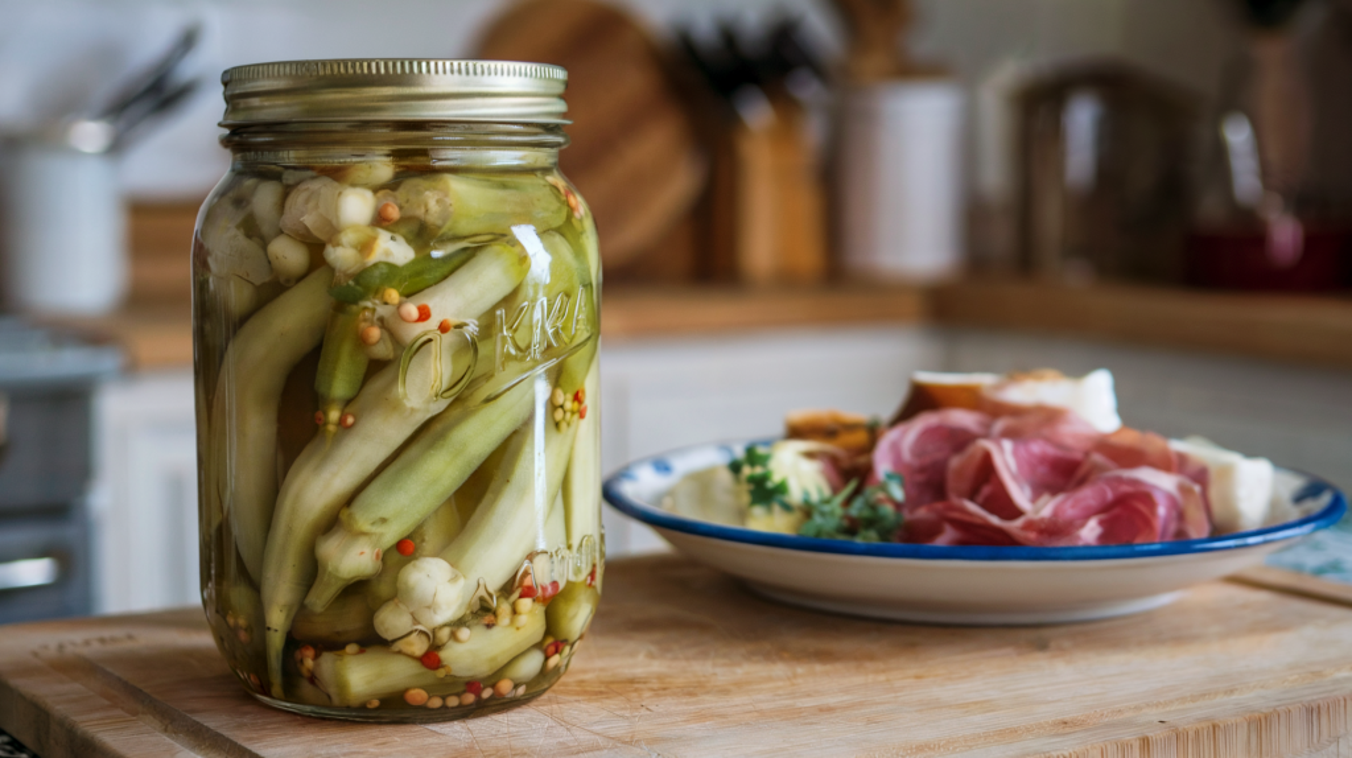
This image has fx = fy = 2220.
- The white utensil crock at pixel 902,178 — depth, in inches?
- 76.3 in
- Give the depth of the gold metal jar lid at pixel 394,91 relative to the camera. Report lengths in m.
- 0.557 m
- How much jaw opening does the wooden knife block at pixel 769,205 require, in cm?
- 10.0 cm
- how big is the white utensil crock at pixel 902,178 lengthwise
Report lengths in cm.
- 17.1 cm
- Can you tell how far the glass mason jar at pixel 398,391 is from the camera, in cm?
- 55.5 cm
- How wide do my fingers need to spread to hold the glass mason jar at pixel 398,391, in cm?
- 10.0 cm
